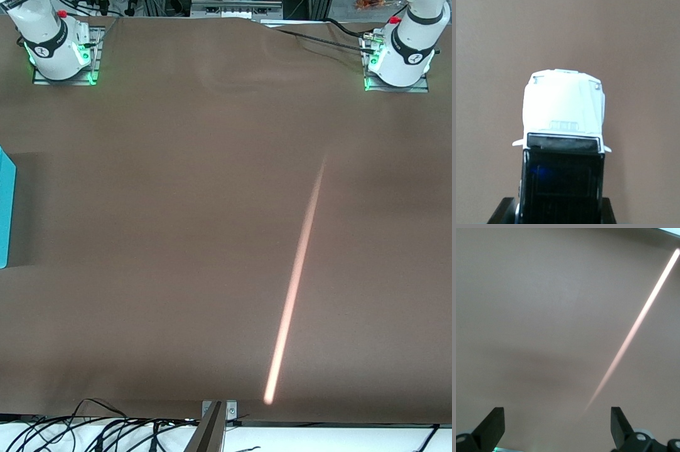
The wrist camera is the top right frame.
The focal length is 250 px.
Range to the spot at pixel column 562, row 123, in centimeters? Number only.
14.2
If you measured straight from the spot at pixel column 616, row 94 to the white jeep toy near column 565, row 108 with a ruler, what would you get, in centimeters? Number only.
14.3
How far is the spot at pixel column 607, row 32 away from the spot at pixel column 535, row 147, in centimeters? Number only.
19.4
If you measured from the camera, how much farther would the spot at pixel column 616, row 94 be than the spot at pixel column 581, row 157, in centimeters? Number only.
14.4
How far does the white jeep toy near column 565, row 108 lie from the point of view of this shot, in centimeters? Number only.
14.4
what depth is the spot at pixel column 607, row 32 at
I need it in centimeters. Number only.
28.2
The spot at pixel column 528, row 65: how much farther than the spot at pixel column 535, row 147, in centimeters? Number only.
13.7
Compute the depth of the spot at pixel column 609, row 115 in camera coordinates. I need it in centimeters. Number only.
27.1
